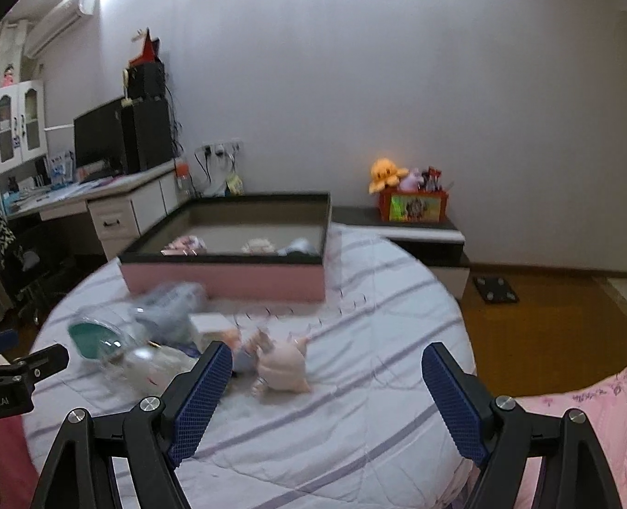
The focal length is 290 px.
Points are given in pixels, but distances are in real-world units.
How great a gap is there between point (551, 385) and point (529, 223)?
3.429 ft

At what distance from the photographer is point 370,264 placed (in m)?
0.379

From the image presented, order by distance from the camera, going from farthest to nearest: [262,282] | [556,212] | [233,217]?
[556,212], [233,217], [262,282]

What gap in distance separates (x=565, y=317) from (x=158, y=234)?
6.341ft

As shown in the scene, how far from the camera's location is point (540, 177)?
1.284 meters

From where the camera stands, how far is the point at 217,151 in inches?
56.20

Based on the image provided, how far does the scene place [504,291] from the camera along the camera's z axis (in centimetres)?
139.3

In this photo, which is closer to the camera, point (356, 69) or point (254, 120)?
point (356, 69)

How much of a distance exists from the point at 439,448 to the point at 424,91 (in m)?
1.498

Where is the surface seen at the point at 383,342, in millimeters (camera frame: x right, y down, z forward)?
(65, 82, 251)

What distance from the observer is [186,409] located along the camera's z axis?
2.69 inches

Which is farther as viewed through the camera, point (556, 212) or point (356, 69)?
point (556, 212)

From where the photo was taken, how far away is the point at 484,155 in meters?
1.295

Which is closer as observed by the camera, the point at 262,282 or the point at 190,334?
the point at 190,334

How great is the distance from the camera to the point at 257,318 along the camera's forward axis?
29.2 cm

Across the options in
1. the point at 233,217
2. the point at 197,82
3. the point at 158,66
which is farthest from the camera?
the point at 197,82

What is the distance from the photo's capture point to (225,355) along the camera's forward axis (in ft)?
0.340

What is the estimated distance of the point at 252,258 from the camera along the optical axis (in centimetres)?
29.9

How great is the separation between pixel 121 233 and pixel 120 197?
17.7 cm

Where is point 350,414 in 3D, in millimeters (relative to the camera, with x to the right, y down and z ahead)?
(27, 118, 186)

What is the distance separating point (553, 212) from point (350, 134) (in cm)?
141.5

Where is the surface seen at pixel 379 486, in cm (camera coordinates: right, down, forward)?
(4.1, 14.6, 13.3)

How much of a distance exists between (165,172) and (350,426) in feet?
4.865
